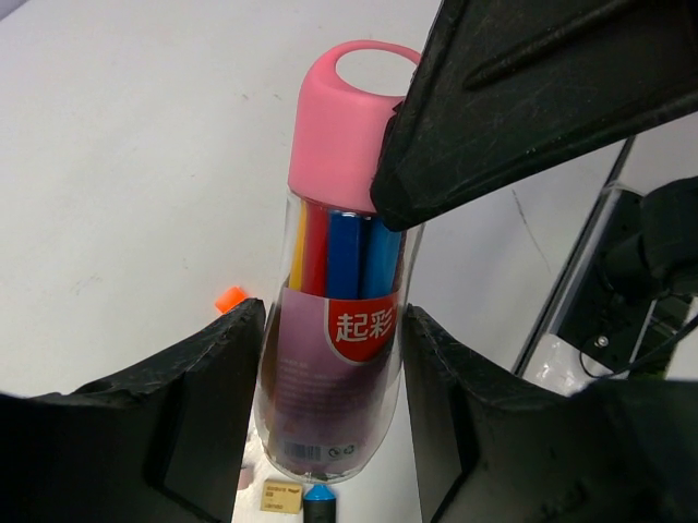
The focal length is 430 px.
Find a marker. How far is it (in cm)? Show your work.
Position in the image: (319, 501)
Edge pixels: (303, 503), (335, 503)
Apparent span = 335 - 303 = 32 px
Actual span ~ 2.6 cm
Distance = focal length * actual span / apparent span = 430 * 2.6 / 32 = 34.9 cm
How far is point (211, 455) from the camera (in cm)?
9.6
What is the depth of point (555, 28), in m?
0.08
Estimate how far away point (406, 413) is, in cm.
39.0
